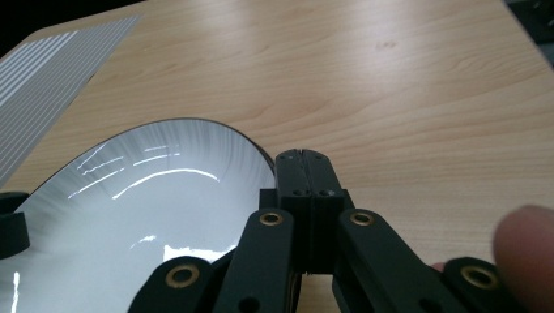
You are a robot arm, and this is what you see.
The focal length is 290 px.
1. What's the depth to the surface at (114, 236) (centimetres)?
19.0 centimetres
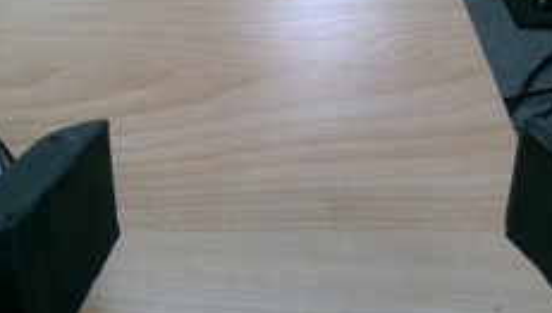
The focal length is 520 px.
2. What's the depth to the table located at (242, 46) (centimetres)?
24.8 centimetres
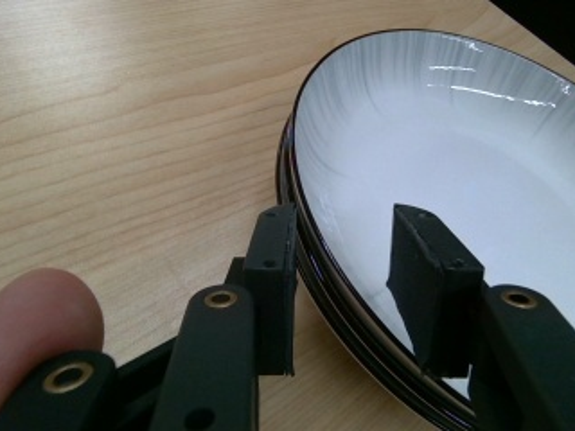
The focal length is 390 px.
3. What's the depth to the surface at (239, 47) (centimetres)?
21.9 centimetres
